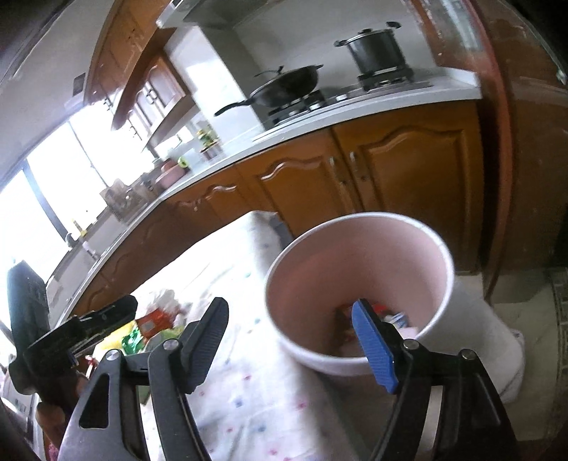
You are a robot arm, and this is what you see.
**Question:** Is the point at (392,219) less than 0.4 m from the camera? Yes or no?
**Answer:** yes

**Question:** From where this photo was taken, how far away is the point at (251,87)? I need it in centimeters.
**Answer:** The point at (251,87) sits about 89.3 cm away.

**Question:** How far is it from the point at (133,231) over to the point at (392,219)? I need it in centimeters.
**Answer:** Just about 154.6 cm.

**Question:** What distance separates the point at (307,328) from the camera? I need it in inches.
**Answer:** The depth is 10.7 in.

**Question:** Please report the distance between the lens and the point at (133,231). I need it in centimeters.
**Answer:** 122.7 cm.

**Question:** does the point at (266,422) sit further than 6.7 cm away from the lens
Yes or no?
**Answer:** yes

